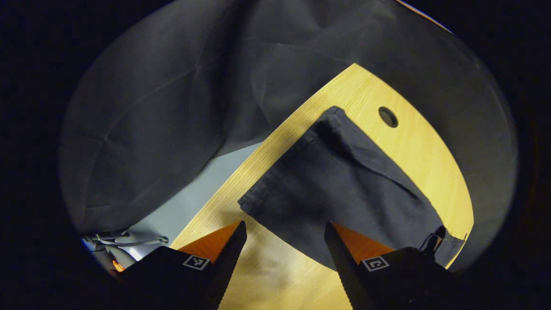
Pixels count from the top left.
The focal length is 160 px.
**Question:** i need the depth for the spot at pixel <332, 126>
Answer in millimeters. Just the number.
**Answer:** 222

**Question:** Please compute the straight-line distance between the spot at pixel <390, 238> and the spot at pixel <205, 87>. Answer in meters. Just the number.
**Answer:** 0.596

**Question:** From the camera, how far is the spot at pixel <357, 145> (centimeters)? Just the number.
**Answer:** 21.7

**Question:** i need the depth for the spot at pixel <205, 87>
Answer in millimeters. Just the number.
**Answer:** 382

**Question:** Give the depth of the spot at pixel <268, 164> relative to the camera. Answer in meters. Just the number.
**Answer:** 0.204

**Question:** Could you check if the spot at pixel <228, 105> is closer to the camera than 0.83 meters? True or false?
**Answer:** True

